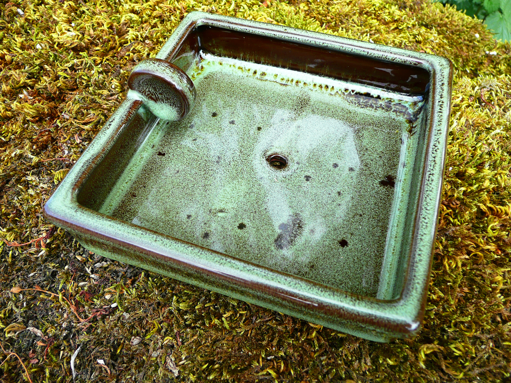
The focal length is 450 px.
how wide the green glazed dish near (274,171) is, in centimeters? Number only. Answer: 18.9
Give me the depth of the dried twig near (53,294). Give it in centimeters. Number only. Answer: 22.6
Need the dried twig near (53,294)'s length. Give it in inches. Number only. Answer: 1.7
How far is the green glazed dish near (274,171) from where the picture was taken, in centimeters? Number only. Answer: 24.5
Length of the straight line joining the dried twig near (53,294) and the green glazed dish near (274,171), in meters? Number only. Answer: 0.131
